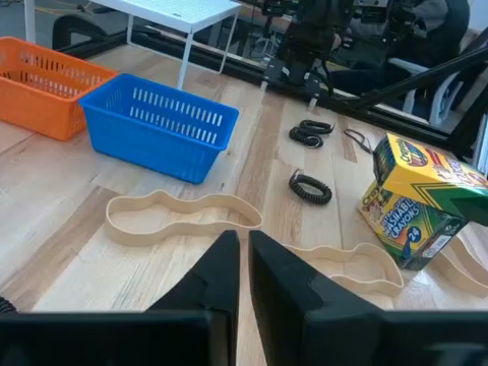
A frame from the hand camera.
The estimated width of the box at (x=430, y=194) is eleven centimetres.
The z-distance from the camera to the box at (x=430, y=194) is twenty-nine centimetres.
